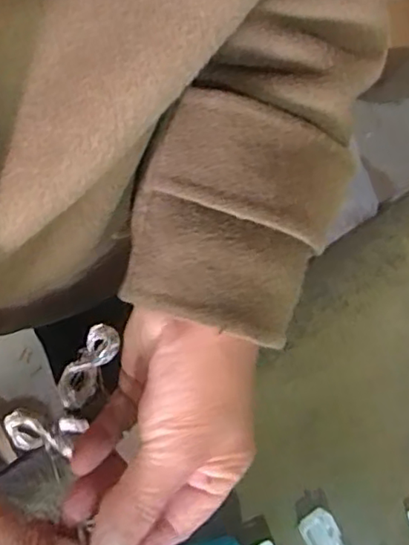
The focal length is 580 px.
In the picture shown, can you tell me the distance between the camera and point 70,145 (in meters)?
0.192

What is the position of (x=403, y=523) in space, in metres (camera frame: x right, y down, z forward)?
(0.107, 0.135, 0.363)

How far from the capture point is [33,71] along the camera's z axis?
0.625 ft

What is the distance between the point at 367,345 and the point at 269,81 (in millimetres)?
185

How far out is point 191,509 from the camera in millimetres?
285

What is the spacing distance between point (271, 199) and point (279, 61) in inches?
2.65

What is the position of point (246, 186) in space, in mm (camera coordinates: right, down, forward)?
(18, -38, 256)

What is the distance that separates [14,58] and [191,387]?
0.496 feet

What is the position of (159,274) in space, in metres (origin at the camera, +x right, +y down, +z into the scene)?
(-0.020, 0.000, 0.260)

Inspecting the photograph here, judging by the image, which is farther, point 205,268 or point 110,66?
point 205,268

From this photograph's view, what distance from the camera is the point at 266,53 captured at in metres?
0.267

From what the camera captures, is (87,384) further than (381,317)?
No

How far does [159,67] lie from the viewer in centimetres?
17.6

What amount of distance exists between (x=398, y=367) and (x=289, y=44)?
0.207 metres

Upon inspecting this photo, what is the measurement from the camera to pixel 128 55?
17.5 centimetres

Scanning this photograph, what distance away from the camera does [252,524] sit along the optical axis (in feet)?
1.139

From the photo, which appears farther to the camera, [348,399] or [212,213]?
[348,399]

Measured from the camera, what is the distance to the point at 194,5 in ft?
0.540

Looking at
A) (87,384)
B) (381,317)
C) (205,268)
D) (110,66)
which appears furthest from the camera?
(381,317)

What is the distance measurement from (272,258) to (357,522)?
0.183m

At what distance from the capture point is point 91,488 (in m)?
0.281

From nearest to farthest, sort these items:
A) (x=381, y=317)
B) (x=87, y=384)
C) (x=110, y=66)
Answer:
1. (x=110, y=66)
2. (x=87, y=384)
3. (x=381, y=317)
